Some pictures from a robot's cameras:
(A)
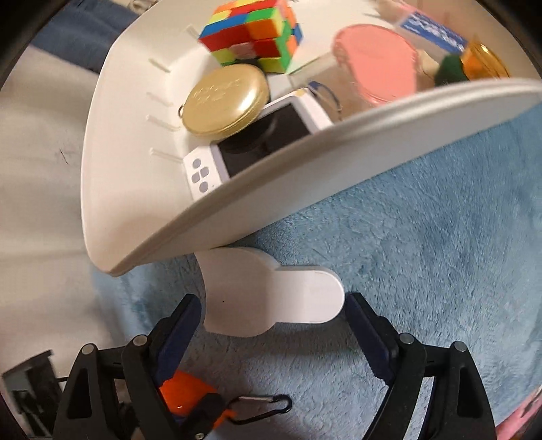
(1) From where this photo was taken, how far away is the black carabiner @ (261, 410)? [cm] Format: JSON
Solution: {"estimate_cm": 11.8}
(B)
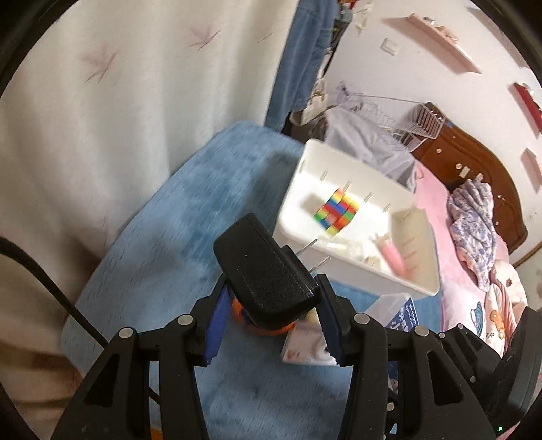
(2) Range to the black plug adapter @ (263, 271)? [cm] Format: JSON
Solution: {"estimate_cm": 10.9}
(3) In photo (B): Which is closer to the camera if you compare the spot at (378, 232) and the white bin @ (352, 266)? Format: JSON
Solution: {"estimate": "white bin @ (352, 266)"}
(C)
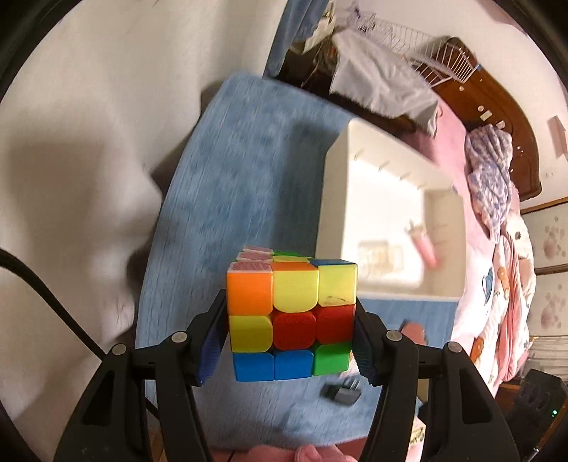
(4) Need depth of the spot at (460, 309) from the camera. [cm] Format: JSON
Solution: {"estimate_cm": 52.0}
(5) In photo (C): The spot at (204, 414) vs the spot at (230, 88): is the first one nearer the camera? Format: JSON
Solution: {"estimate": true}
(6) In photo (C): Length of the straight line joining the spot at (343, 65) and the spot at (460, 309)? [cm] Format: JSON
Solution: {"estimate_cm": 90.5}
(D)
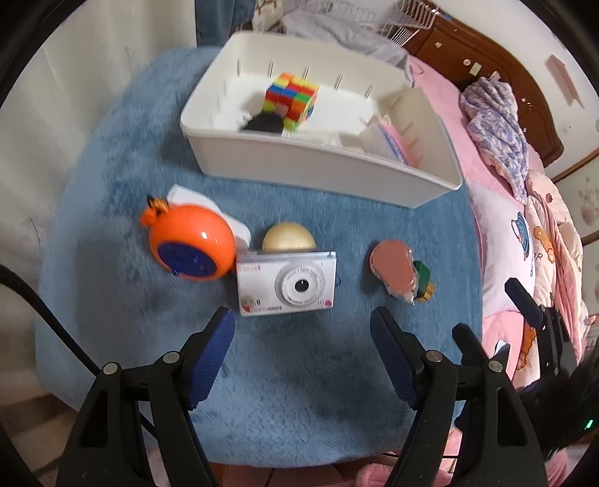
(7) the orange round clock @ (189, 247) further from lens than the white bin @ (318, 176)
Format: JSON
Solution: {"estimate": false}
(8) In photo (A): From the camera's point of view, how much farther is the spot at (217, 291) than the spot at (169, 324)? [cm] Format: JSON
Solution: {"estimate_cm": 3.9}
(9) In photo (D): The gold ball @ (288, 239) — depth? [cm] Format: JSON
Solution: {"estimate_cm": 21.8}
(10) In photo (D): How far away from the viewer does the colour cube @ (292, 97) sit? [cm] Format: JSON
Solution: {"estimate_cm": 23.1}
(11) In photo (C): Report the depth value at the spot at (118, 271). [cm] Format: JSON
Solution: {"estimate_cm": 20.0}
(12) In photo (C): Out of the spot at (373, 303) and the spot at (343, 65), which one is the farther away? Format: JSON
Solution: {"estimate": "spot at (343, 65)"}
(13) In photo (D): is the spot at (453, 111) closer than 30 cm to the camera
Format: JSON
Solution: {"estimate": false}
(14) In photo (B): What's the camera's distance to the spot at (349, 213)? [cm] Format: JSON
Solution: {"estimate_cm": 34.4}
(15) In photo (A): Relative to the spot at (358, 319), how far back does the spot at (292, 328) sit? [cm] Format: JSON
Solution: {"estimate_cm": 2.3}
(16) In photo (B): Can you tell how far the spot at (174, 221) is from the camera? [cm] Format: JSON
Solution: {"estimate_cm": 31.1}
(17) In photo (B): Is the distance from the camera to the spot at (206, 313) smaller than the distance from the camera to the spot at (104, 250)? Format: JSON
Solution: {"estimate": true}
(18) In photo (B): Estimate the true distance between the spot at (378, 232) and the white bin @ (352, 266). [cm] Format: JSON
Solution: {"estimate_cm": 19.6}
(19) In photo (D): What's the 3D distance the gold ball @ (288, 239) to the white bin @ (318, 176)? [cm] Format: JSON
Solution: {"estimate_cm": 7.4}
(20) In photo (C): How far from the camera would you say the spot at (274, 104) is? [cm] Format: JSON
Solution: {"estimate_cm": 33.5}
